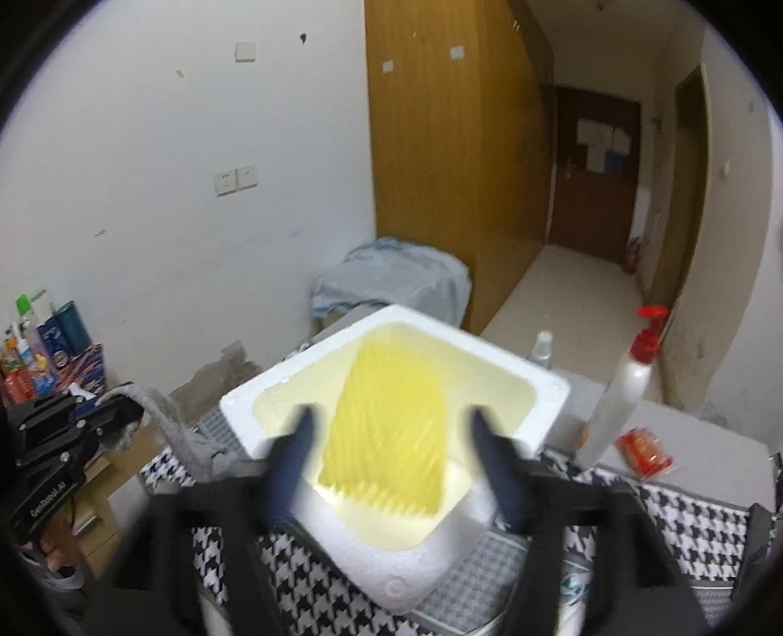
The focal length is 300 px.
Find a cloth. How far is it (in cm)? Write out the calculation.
Pixel: (390, 270)
Edge pixels: (321, 275), (470, 284)
Size in the image = sqrt((470 - 321)**2 + (284 - 275)**2) = 149 px
True size ~ 69.8 cm
Distance from the camera = focal length * true size / size in the image = 300 * 69.8 / 149 = 140.5 cm
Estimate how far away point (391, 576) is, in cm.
9.3
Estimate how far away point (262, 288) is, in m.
1.14
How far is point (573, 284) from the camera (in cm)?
235.7
